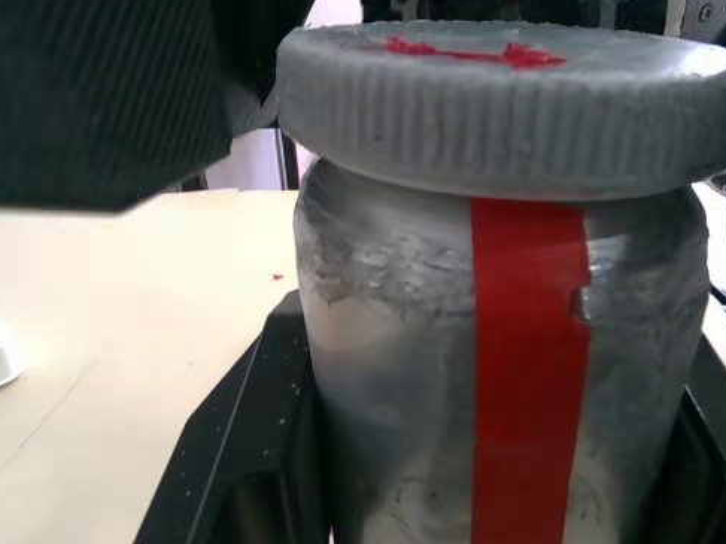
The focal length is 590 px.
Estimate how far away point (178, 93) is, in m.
0.060
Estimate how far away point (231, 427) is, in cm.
6.0
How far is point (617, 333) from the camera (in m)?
0.055
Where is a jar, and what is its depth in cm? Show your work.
Pixel: (497, 424)
Opposite edges: (304, 318), (701, 318)
Size in pixels = 701 − 304 = 397 px
Physical size ≈ 4.1 cm
Depth = focal length × physical size / size in pixels = 590 × 4.1 / 397 = 6.1 cm
